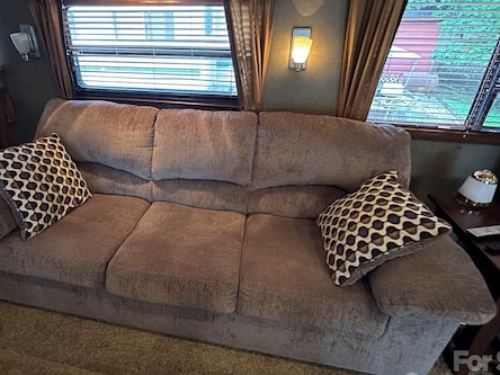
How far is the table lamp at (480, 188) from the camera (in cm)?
160.1
